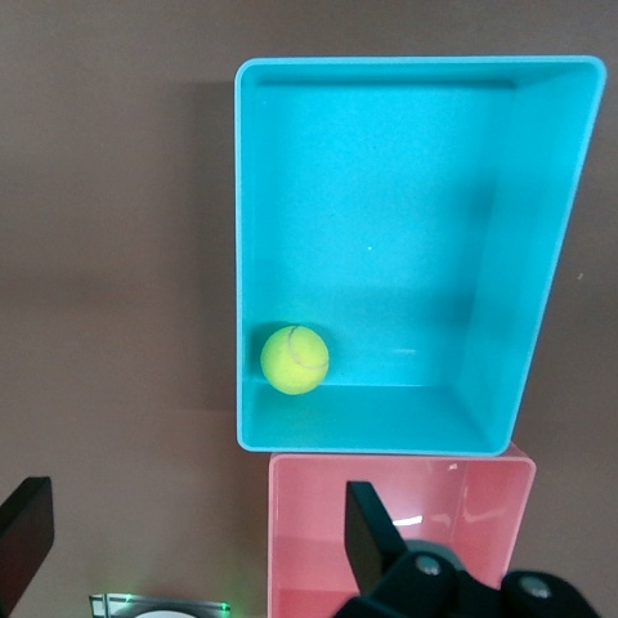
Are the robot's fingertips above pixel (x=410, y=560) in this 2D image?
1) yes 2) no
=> 1)
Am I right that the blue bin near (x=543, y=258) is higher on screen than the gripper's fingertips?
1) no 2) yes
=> 2)
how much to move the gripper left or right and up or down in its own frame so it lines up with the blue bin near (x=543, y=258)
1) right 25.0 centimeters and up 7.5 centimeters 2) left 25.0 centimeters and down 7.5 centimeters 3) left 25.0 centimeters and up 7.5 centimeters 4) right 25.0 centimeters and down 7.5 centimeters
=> 1)
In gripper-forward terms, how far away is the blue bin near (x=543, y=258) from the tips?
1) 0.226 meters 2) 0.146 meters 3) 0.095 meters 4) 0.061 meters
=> 1)
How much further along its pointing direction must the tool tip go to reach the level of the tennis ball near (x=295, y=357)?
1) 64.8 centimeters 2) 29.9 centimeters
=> 2)
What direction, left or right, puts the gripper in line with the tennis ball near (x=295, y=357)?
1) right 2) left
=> 1)
